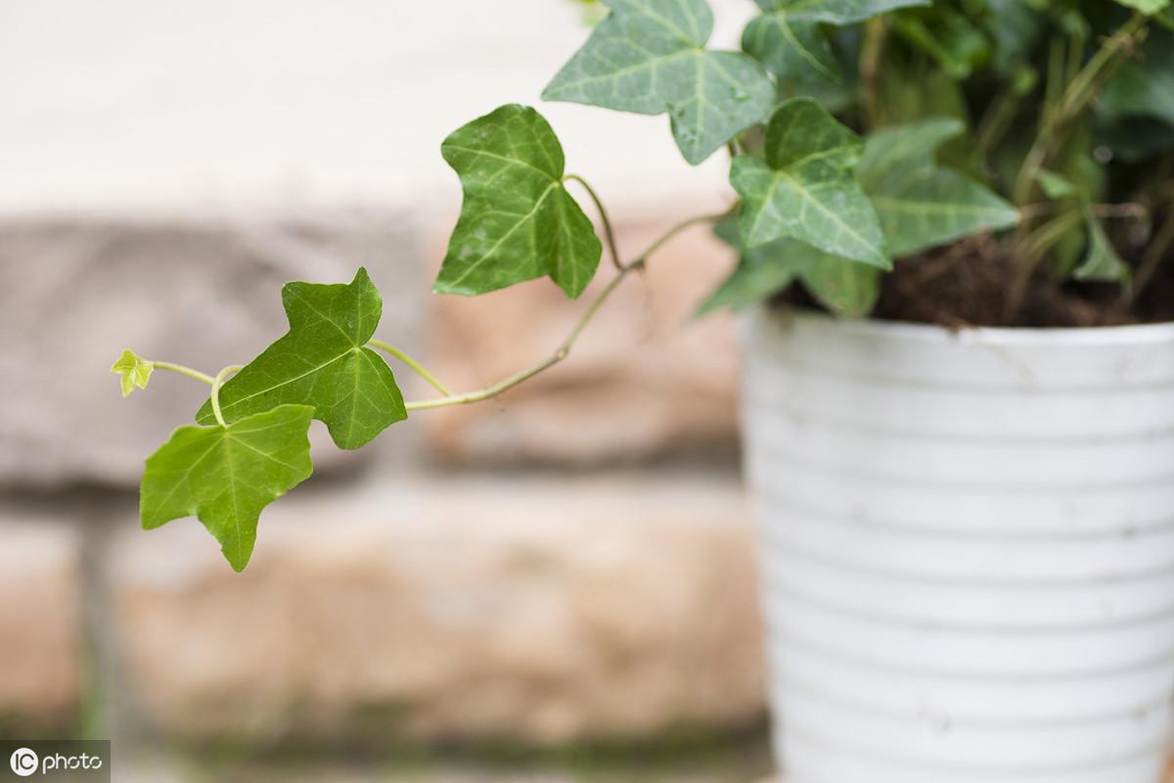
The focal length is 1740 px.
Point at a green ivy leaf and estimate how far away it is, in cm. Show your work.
Pixel: (321, 365)
Opposite edges: (199, 422), (382, 311)
Apparent size = sqrt((382 - 199)^2 + (422 - 311)^2) = 214 px
Real size: about 4.6 cm
Depth = focal length * real size / apparent size = 1740 * 4.6 / 214 = 37.4 cm
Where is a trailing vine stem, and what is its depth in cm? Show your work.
Pixel: (483, 391)
Opposite edges: (216, 414), (728, 212)
Apparent size = sqrt((728 - 216)^2 + (414 - 212)^2) = 550 px
Real size: about 12.7 cm
Depth = focal length * real size / apparent size = 1740 * 12.7 / 550 = 40.2 cm
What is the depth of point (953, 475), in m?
0.479
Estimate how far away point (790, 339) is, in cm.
50.3
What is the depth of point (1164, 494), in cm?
48.7
